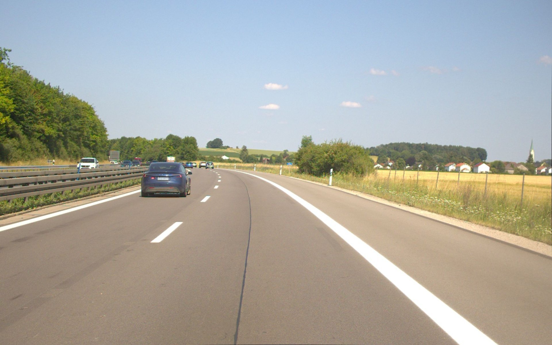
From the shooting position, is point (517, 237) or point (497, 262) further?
point (517, 237)

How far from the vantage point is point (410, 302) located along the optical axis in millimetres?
10492

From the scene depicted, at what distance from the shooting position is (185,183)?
1490 inches

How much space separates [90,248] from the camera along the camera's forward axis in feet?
54.8

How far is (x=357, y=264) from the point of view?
558 inches

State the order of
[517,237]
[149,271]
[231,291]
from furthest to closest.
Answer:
[517,237], [149,271], [231,291]

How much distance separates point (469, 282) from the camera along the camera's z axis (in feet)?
40.2

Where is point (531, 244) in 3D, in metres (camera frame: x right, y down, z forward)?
(4.70, 1.37, 17.98)

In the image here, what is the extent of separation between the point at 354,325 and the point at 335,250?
7.40 m

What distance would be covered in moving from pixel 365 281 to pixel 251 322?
333 centimetres

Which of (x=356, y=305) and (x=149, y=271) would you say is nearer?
(x=356, y=305)

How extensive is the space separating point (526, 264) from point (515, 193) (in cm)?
1968

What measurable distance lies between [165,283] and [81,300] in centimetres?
155

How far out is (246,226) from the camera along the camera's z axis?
22.0 meters

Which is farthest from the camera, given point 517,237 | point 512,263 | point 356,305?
point 517,237

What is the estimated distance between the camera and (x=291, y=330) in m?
8.77

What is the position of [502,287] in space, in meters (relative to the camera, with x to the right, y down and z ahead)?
(2.74, 1.41, 11.82)

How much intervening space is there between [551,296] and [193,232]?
10205 mm

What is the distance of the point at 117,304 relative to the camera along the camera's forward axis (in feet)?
33.7

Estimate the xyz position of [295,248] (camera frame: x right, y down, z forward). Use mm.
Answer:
(371, 1342, 16685)

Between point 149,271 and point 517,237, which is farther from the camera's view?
point 517,237

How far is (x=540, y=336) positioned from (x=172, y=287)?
4647 millimetres

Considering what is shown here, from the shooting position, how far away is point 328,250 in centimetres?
1638
